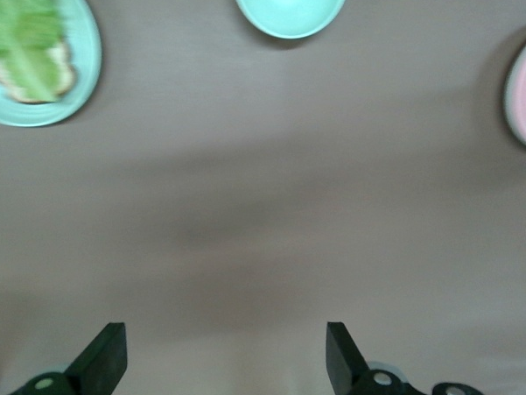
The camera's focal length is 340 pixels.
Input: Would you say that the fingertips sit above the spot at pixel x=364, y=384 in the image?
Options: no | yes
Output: yes
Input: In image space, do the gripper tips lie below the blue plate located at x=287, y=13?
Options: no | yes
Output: yes
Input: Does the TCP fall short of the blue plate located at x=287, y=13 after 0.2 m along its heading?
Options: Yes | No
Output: Yes
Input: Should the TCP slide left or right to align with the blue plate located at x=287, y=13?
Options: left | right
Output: right
